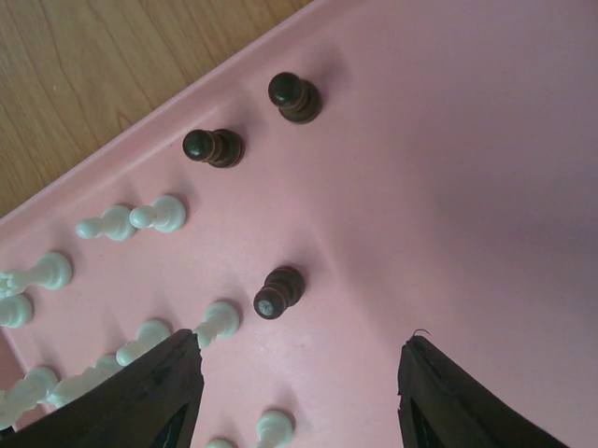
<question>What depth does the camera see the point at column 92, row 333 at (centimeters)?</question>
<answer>17.7 cm</answer>
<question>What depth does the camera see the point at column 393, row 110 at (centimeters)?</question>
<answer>13.2 cm</answer>
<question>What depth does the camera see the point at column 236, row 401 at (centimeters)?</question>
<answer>16.2 cm</answer>
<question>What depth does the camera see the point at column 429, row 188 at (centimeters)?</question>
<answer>13.2 cm</answer>
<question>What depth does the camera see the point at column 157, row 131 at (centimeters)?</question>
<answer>14.9 cm</answer>
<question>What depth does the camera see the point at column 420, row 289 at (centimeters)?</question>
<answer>13.7 cm</answer>
